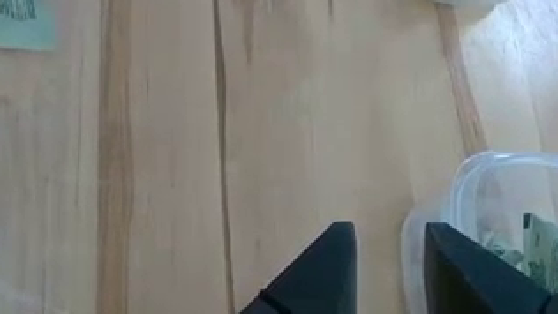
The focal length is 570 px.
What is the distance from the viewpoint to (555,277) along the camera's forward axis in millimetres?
220

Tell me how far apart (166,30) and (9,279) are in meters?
0.105

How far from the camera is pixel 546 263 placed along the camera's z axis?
0.728 ft

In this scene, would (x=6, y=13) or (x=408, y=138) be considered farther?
(x=408, y=138)

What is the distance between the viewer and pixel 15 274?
188 mm

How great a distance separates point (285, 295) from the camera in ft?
0.248

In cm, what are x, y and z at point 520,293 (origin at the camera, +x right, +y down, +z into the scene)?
(3.2, 1.8, 7.2)

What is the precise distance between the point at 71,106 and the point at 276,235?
8.6cm

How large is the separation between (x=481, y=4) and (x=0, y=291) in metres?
0.263

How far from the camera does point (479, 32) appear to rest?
30.0 centimetres

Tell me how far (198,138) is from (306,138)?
4.5 cm

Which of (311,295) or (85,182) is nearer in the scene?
(311,295)

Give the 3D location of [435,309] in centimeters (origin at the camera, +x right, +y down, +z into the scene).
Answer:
(2.6, 2.6, 9.5)

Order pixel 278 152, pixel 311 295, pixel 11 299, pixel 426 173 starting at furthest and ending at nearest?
pixel 426 173 > pixel 278 152 > pixel 11 299 > pixel 311 295

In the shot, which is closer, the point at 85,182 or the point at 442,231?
the point at 442,231

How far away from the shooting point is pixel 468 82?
0.940ft

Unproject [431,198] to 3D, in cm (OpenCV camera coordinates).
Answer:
(7.0, 1.9, 25.5)

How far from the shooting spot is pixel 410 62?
0.275 meters

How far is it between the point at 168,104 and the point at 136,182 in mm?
33

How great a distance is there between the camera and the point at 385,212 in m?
0.244

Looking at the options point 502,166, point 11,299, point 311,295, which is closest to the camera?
point 311,295

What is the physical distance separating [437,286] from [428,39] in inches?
8.43

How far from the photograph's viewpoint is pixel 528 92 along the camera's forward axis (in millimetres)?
302
